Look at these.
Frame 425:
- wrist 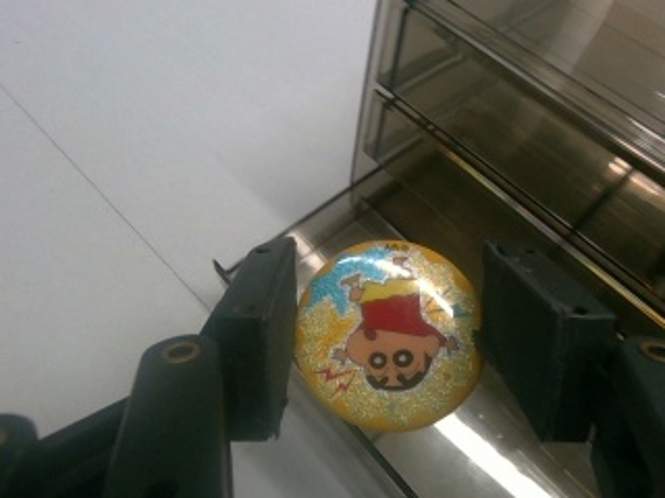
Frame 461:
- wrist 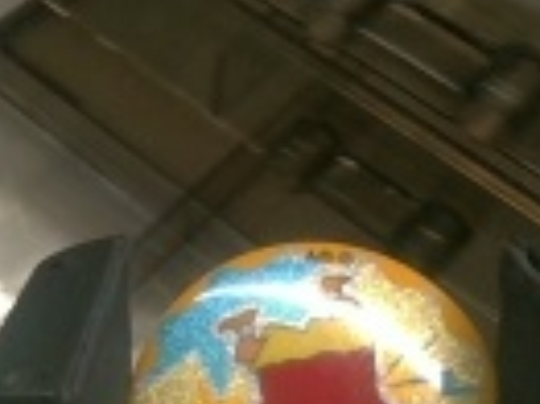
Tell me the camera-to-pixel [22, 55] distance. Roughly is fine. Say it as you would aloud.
two hundred twenty-two millimetres
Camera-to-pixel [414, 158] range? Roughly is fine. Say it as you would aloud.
one hundred forty-three millimetres
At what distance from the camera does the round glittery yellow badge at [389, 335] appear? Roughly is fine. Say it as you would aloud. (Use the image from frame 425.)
eighty-three millimetres
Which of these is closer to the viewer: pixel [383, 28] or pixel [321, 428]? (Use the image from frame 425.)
pixel [383, 28]
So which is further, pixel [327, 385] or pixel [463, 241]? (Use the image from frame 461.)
pixel [463, 241]
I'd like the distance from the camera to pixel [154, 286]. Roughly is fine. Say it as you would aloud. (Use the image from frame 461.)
one hundred ninety-one millimetres
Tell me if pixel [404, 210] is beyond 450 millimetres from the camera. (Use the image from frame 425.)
no
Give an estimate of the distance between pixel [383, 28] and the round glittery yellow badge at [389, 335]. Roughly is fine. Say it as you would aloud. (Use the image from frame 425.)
ninety-seven millimetres
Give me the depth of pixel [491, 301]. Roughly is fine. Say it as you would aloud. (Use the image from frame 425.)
eighty-five millimetres
